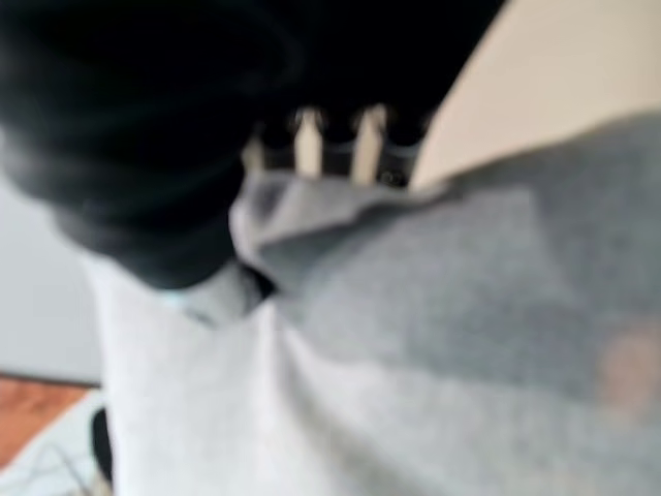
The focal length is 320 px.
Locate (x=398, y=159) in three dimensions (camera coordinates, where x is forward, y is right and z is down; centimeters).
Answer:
(10.4, 2.6, -3.3)

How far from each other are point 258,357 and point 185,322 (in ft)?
0.088

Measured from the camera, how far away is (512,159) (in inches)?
4.09

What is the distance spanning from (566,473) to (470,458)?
24mm

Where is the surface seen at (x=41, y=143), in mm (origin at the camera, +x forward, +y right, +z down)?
(47, -39, -17)

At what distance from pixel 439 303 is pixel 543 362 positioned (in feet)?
0.105

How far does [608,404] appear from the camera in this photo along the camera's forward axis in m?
0.087

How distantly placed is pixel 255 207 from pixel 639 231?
0.112 metres

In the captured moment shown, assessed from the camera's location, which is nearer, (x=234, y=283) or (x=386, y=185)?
(x=234, y=283)

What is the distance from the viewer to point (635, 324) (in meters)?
0.087

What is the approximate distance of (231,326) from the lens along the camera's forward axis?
99mm

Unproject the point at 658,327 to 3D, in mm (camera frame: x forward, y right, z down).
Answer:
(84, 90, 17)

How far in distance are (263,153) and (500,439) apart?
4.46 inches

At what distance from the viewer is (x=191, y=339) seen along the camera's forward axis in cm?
10.8

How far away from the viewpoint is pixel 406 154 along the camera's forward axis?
102mm

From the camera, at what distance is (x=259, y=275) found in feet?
0.337

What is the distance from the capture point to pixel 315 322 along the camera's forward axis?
0.339 feet

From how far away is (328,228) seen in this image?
0.350ft
